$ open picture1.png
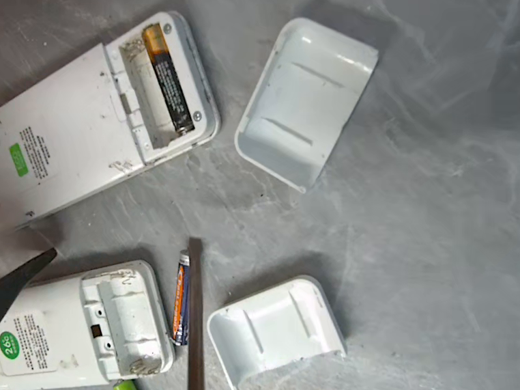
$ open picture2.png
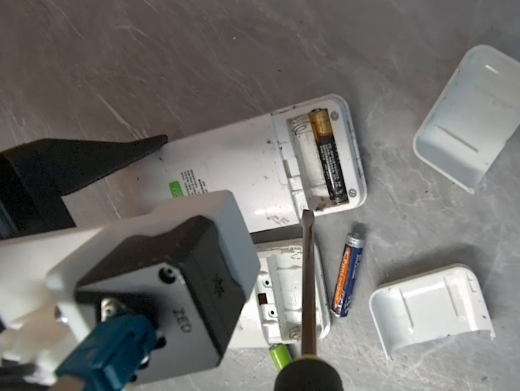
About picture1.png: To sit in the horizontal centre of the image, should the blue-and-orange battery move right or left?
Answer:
Right
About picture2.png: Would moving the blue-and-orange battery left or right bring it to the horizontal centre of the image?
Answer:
Left
